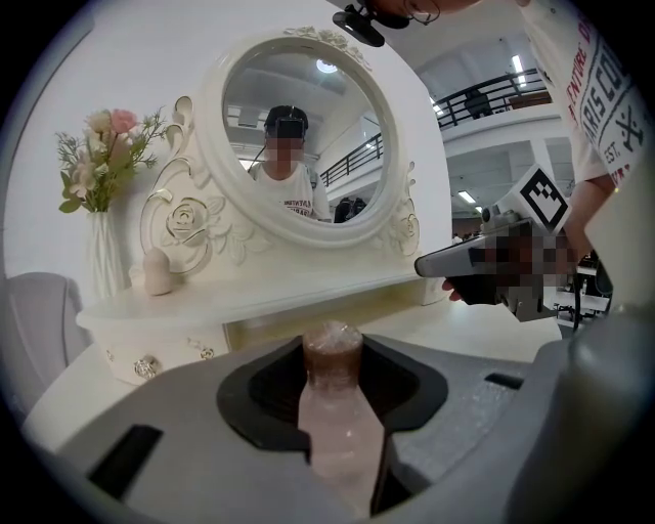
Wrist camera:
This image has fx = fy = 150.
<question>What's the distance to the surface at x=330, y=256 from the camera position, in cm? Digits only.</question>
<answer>32.0</answer>
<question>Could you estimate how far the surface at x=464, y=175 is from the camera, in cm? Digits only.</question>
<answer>254.7</answer>
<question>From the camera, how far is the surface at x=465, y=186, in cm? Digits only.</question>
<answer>295.6</answer>
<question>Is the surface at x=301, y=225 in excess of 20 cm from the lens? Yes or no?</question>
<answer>Yes</answer>
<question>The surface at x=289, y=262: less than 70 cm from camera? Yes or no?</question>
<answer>Yes</answer>
